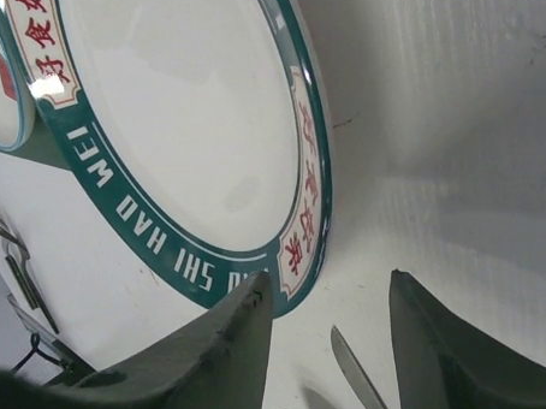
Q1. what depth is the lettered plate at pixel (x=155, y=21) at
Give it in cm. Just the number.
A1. 20.0

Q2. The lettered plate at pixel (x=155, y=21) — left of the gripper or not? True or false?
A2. true

